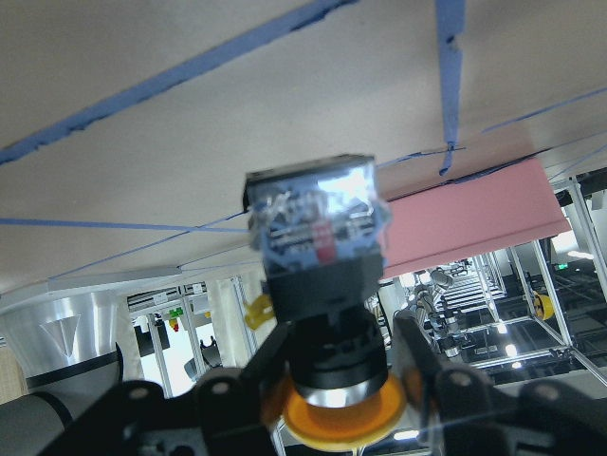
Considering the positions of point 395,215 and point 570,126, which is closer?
point 570,126

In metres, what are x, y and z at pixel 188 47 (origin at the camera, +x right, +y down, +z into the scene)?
(-0.036, -0.052, 0.130)

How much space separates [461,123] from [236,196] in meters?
0.17

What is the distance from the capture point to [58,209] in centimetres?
24.5

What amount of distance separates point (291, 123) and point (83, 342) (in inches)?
19.38

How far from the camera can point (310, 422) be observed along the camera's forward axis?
0.12 meters

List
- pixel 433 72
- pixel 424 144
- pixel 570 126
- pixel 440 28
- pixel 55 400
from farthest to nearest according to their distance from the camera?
pixel 55 400 > pixel 570 126 > pixel 424 144 > pixel 433 72 > pixel 440 28

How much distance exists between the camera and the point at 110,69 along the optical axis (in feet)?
0.43

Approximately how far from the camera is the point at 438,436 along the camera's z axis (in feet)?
0.26

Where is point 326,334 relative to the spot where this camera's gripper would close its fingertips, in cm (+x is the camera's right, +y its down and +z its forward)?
(-0.7, -1.0, -4.0)

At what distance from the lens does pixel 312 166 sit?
0.11m

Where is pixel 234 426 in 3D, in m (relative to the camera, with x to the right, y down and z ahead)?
(-0.015, 0.038, 0.084)

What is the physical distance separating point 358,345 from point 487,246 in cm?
48.6

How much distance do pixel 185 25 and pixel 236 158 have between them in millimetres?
125

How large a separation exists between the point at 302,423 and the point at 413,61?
143mm

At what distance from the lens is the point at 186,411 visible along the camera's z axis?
0.329ft

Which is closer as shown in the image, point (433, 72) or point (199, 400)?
point (199, 400)

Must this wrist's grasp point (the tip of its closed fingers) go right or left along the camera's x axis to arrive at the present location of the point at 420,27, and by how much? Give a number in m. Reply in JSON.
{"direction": "right", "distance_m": 0.027}

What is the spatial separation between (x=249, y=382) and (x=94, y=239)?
0.915ft

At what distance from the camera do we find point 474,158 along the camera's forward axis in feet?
1.48

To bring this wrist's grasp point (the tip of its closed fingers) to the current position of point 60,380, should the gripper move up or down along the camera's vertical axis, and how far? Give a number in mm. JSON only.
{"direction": "down", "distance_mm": 154}

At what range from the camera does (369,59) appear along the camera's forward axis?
17.0 cm

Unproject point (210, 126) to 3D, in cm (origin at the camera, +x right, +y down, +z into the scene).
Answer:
(-4.4, -4.3, 19.2)

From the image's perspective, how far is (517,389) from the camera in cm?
10.5

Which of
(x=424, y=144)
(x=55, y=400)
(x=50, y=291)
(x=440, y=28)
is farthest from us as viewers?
(x=55, y=400)

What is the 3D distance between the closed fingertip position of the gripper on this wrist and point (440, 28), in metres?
0.12
